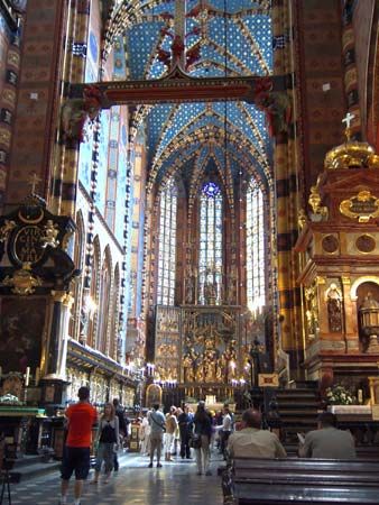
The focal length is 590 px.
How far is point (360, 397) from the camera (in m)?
11.176
